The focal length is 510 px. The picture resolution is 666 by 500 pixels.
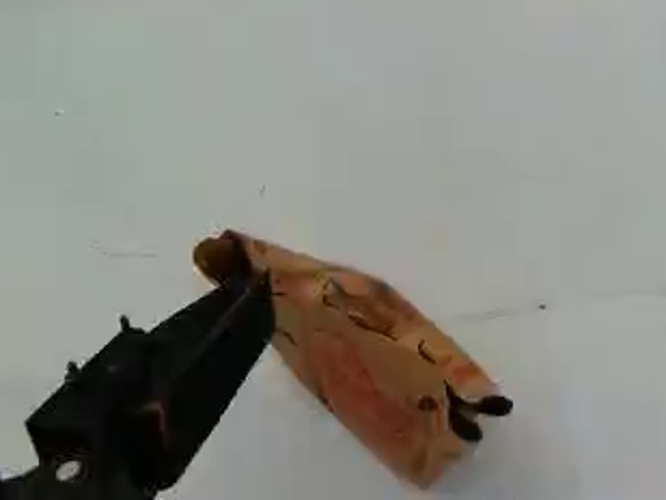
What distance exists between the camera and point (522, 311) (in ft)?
2.750

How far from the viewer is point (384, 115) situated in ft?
3.288

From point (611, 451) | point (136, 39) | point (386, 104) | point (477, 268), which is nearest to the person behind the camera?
point (611, 451)

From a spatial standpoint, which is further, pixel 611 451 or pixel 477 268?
pixel 477 268

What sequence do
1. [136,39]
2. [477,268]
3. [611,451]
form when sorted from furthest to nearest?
[136,39], [477,268], [611,451]

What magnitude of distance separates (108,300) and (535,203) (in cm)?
74.1

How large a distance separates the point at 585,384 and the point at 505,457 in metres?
0.165

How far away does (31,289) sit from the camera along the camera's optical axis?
1.026 m

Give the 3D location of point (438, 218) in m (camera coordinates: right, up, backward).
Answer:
(0.186, 0.054, -0.919)

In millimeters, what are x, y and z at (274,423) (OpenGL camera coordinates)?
(-79, -261, -885)

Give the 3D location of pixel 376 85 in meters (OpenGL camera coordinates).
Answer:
(0.081, 0.332, -1.026)

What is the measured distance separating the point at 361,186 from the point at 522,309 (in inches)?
14.42

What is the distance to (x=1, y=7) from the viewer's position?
1270mm

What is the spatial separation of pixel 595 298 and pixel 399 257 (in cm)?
34.4

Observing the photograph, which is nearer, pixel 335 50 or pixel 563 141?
pixel 563 141

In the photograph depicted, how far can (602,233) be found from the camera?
0.838 meters

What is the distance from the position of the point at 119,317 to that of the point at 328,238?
1.143 feet

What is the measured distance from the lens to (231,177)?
40.26 inches

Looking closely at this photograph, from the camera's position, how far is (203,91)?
1.094 m

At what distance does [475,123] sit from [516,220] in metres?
0.215

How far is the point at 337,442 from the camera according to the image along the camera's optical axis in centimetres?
85.2

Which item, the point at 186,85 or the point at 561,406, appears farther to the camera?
the point at 186,85

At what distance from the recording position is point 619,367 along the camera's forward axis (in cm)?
77.5
